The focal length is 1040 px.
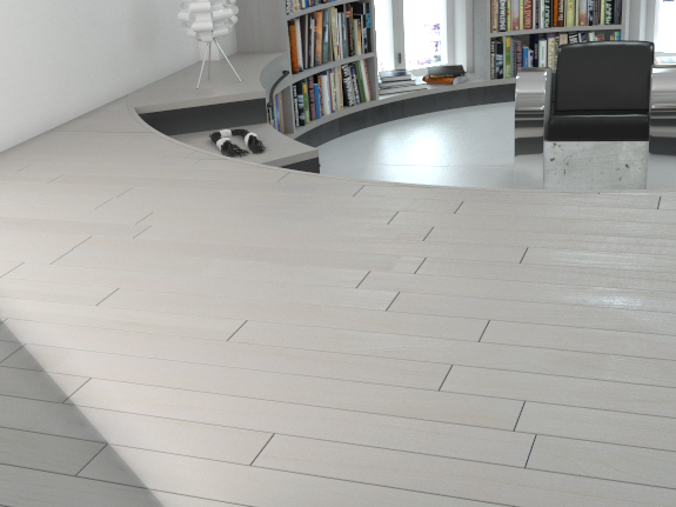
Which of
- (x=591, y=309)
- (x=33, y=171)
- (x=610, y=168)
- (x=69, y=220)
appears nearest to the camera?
(x=591, y=309)

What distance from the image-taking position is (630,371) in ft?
7.78

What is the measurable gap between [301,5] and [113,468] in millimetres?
4994

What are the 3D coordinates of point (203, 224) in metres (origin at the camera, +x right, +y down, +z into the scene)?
(-0.45, -0.10, 3.52)

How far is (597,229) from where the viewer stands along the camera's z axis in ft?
10.6

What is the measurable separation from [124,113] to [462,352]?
10.4ft

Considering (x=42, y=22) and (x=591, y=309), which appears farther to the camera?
(x=42, y=22)

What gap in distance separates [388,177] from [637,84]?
1.47 meters

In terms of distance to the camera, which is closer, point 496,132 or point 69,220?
point 69,220

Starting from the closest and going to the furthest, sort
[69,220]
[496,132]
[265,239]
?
[265,239] → [69,220] → [496,132]

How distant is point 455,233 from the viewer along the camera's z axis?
3270 millimetres

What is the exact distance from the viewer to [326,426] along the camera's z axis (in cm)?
221

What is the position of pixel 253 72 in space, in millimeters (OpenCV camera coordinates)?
(-485, -1031, 5962)

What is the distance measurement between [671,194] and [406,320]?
1254 millimetres

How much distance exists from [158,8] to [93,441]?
4.14m

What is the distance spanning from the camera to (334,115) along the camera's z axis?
281 inches

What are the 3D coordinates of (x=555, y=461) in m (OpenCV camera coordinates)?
(0.42, 0.40, 2.04)

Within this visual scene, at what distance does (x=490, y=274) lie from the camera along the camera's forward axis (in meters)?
2.94

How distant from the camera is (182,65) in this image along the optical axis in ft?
20.4

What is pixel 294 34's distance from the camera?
21.9 feet

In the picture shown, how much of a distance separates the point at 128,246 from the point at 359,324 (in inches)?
40.0

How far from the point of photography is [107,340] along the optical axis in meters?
2.69

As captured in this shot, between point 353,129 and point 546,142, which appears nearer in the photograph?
point 546,142
